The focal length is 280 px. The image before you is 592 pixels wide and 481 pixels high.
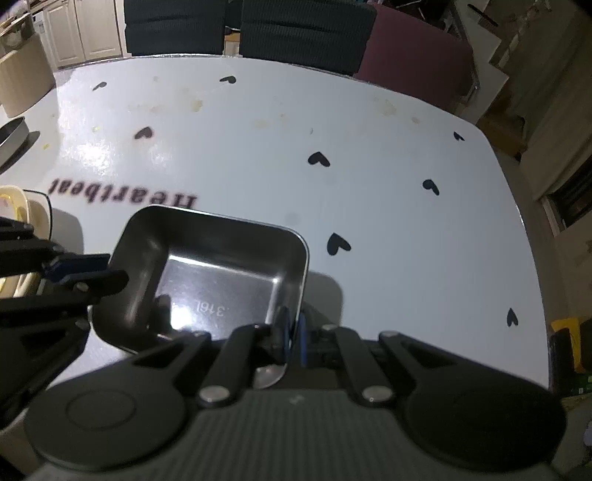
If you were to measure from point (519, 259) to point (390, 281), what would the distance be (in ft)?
0.788

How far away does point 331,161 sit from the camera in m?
0.307

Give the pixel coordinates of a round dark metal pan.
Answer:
[11,137]

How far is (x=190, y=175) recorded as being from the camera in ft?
0.861

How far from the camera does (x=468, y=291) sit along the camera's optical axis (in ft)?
0.866

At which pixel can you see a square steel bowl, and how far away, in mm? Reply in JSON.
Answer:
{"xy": [222, 274], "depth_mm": 186}

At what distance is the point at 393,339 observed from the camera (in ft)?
0.275

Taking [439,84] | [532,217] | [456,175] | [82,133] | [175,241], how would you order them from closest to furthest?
[175,241], [82,133], [456,175], [439,84], [532,217]

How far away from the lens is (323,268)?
244 millimetres

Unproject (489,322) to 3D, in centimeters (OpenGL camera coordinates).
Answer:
(21.6, -7.9, -25.2)

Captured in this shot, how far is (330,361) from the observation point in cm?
8.8

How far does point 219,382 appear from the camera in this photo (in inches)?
2.40

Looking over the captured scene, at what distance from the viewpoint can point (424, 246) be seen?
278 millimetres

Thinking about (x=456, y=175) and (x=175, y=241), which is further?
(x=456, y=175)

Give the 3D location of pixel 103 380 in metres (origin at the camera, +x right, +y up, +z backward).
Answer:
(-0.050, -0.032, -0.051)

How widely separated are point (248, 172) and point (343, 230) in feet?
0.382

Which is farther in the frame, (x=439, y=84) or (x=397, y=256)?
(x=439, y=84)

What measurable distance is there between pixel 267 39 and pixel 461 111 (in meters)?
1.929

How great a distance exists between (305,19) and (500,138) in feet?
7.745
